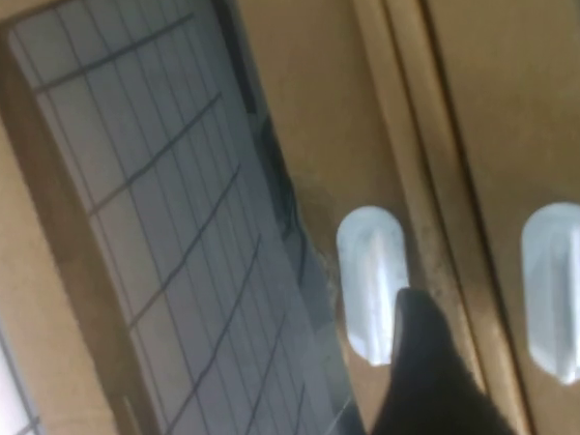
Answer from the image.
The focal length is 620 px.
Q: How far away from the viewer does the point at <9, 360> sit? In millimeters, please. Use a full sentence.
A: From the lens, the point at <9, 360> is about 203 mm away.
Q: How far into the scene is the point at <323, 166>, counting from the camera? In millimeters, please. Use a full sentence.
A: The camera is separated from the point at <323, 166> by 149 mm.
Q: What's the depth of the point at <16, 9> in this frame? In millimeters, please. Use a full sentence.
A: From the lens, the point at <16, 9> is about 166 mm away.
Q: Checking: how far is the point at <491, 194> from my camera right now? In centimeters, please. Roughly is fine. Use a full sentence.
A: Measured from the camera, the point at <491, 194> is 14 cm away.
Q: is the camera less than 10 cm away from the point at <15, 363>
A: no
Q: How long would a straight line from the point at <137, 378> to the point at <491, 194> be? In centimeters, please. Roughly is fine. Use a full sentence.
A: From the point at <137, 378> to the point at <491, 194> it is 12 cm.
